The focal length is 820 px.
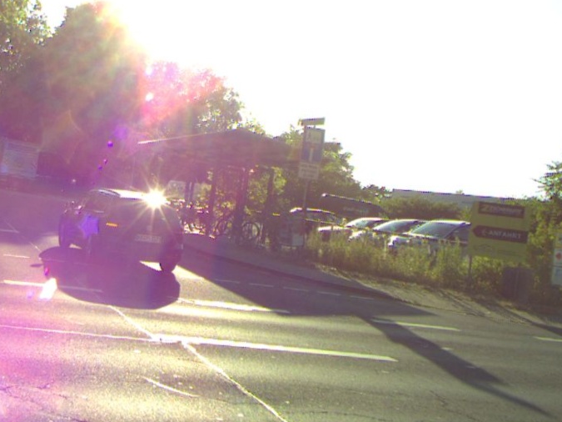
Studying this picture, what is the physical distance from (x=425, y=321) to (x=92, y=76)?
43438 mm

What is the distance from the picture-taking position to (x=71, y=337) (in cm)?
808

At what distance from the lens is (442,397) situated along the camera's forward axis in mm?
8291

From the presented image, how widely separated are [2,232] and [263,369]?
14.0 metres

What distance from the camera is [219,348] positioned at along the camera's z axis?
348 inches

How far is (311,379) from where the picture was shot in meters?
8.11

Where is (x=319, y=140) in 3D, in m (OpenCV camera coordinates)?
(0.92, -1.84, 23.00)

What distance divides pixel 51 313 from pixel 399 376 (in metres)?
3.88

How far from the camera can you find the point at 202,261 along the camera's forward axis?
2020cm

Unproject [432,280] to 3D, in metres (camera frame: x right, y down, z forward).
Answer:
(3.56, 1.64, 21.78)

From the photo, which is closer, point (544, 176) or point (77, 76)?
point (544, 176)

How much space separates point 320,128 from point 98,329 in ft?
49.0

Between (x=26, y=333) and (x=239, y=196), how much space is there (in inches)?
1010

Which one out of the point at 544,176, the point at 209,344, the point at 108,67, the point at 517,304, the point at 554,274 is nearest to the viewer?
the point at 209,344

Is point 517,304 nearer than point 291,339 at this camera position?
No

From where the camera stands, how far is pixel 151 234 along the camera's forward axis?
1499 centimetres

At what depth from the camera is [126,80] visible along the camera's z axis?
54482mm

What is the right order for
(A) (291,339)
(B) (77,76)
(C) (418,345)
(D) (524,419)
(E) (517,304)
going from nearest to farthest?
1. (D) (524,419)
2. (A) (291,339)
3. (C) (418,345)
4. (E) (517,304)
5. (B) (77,76)

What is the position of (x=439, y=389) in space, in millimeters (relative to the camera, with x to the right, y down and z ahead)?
(1492, 1705, 8799)

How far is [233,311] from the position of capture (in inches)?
490

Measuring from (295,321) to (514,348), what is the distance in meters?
3.35

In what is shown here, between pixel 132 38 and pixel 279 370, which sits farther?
pixel 132 38

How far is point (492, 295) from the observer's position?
69.5ft
